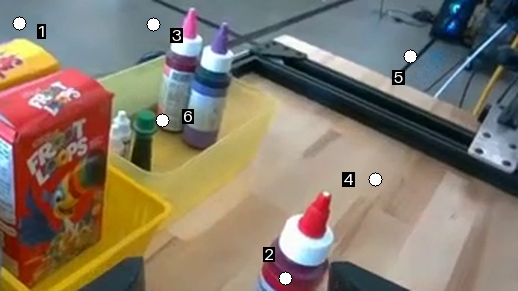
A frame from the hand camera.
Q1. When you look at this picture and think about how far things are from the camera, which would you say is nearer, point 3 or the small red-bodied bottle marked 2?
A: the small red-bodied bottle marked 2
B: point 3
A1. A

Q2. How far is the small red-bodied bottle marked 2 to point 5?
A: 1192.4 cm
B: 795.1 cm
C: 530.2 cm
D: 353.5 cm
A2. D

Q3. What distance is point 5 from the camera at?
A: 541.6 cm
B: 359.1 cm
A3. B

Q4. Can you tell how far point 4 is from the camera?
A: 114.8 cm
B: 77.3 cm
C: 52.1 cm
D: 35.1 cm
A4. C

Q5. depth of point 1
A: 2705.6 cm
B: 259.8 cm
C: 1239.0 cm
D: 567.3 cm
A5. B

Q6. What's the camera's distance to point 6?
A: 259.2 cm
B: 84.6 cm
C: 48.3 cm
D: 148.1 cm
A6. C

